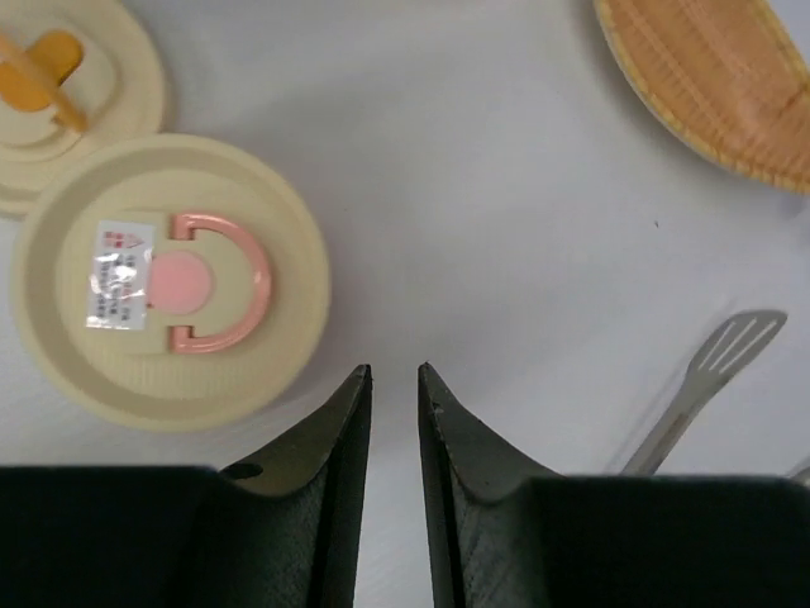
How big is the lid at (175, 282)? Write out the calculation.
True span ≈ 11.2 cm
Edge pixels: (13, 282), (329, 282)
Apparent span = 329 - 13 = 316 px
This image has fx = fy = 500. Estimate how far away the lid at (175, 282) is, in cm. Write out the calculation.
Distance from the camera = focal length * true span / apparent span = 500 * 11.2 / 316 = 17.7 cm
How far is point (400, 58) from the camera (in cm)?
27.3
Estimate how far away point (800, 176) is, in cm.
29.9
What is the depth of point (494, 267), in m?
0.28
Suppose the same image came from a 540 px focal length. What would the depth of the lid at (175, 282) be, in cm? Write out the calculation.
Distance from the camera = focal length * true span / apparent span = 540 * 11.2 / 316 = 19.1 cm
